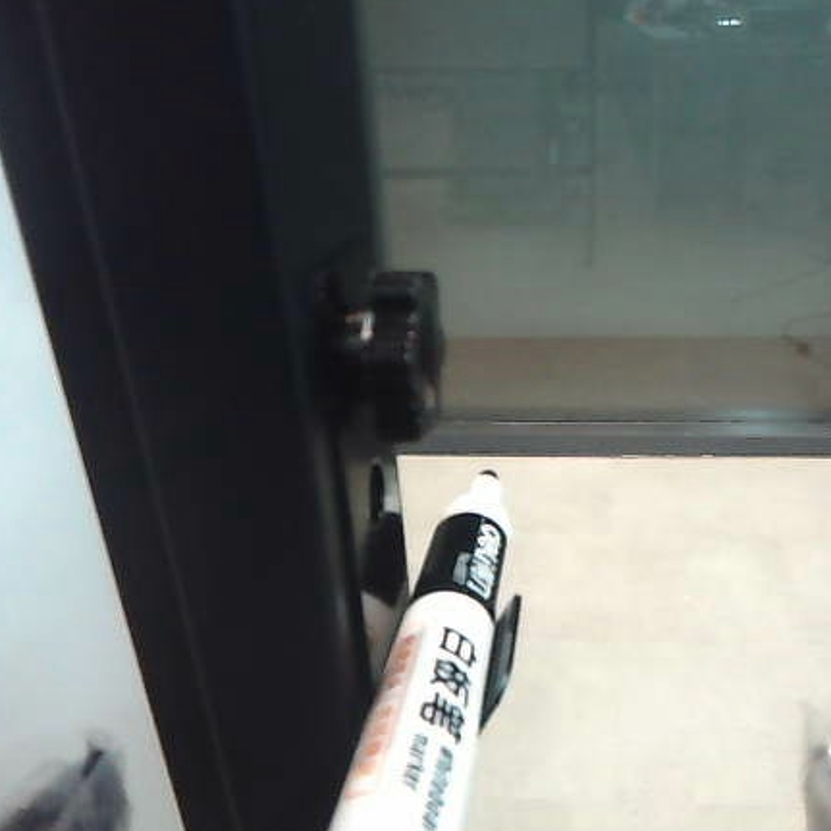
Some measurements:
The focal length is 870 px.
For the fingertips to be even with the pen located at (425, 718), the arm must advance 15 mm.
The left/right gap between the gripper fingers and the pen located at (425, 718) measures 7 mm to the left.
